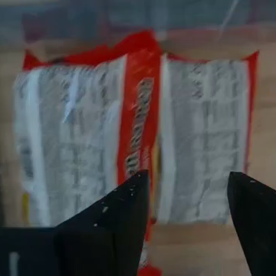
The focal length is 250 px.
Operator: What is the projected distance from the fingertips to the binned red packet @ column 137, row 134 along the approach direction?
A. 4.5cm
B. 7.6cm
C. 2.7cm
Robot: A.
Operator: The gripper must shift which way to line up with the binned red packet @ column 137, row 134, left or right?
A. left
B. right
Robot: A.
